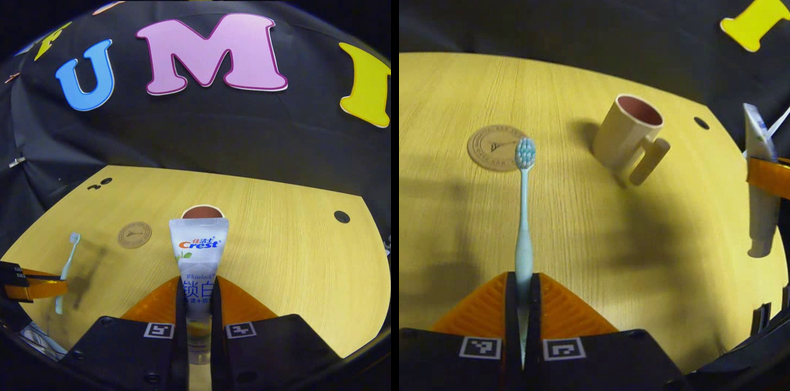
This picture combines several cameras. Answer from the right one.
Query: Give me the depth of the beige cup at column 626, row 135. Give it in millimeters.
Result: 309
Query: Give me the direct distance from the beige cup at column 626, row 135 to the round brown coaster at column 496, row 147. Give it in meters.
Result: 0.180
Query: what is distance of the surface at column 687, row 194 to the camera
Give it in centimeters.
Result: 38.6
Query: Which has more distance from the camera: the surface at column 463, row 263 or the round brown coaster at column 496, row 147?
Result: round brown coaster at column 496, row 147
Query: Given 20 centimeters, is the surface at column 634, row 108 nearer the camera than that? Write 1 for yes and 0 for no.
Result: 0
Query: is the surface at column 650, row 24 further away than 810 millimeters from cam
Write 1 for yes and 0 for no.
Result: 0
